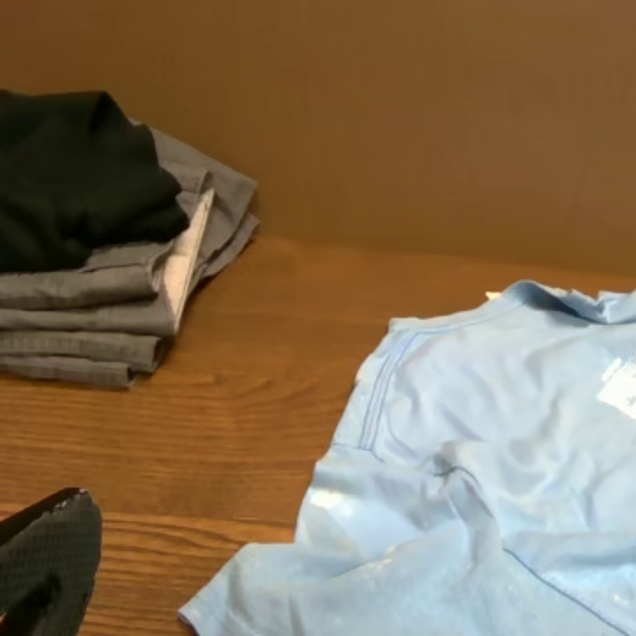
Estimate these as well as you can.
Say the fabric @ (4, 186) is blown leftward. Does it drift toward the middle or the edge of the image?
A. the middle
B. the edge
B

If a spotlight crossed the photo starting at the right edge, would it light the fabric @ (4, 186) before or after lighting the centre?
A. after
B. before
A

